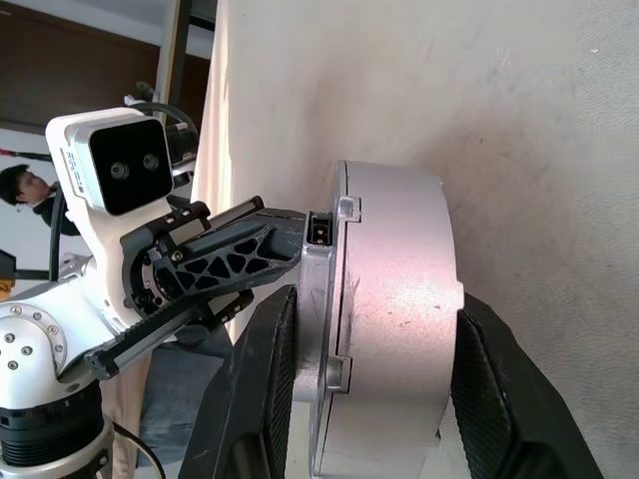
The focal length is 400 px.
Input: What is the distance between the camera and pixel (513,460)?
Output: Maybe 62 millimeters.
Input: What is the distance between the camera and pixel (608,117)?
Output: Maybe 101 millimeters.
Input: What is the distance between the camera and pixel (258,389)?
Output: Maybe 65 millimeters.
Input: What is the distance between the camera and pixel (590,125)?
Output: Maybe 104 millimeters.
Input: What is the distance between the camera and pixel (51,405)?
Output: Maybe 224 millimeters.
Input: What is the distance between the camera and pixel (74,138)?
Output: Maybe 157 millimeters.
